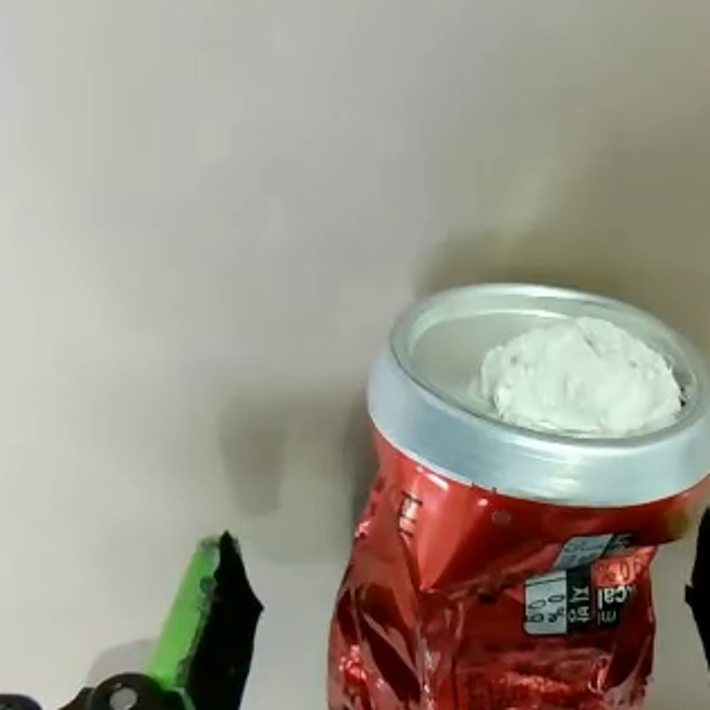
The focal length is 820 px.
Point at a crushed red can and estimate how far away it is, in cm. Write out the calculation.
Position in the image: (488, 641)
Edges: (356, 537), (647, 582)
Apparent span = √((647 - 356)² + (582 - 537)²) = 294 px
True span ≈ 4.3 cm
Distance = focal length × true span / apparent span = 820 × 4.3 / 294 = 12.0 cm
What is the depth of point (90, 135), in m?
0.122
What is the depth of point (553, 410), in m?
0.106
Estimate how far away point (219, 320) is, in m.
0.138
